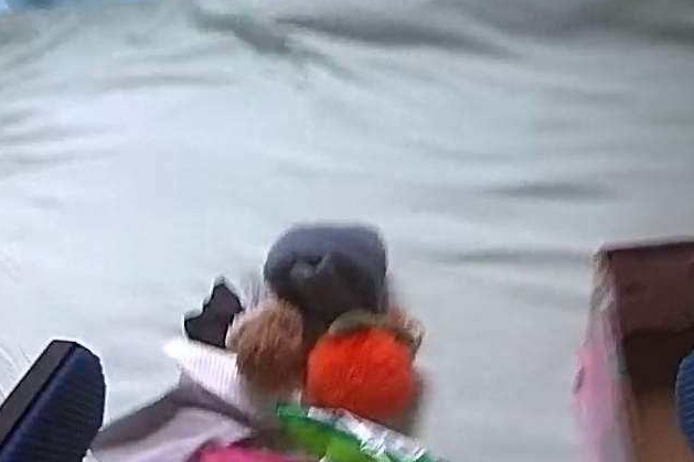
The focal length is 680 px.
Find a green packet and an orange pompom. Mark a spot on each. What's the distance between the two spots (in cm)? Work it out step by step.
Green packet: pixel (344, 446), depth ≈ 38.8 cm
Orange pompom: pixel (358, 371), depth ≈ 43.5 cm
Difference in the image plane ≈ 3.5 cm
Depth difference = 43.5 − 38.8 = 4.7 cm
Straight-line distance = √(difference in the image plane² + depth difference²) = √(3.5² + 4.7²) = 5.9 cm
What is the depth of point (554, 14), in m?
0.733
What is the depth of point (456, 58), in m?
0.730
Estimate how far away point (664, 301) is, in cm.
43.4
